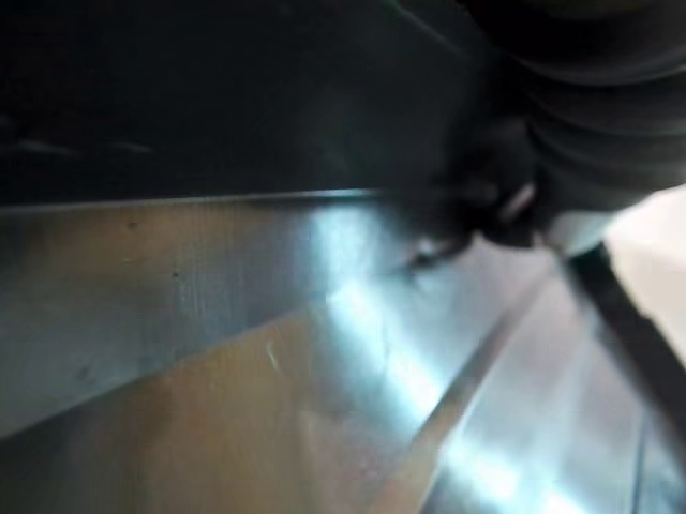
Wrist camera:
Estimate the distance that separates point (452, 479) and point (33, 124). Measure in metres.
about 0.101 metres

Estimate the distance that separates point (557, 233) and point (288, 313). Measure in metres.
about 0.078 metres

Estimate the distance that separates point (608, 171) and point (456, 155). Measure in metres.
about 0.034 metres

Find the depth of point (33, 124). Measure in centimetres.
about 3.5 centimetres

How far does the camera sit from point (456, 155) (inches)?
about 3.5 inches

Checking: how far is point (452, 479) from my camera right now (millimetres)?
about 80 millimetres

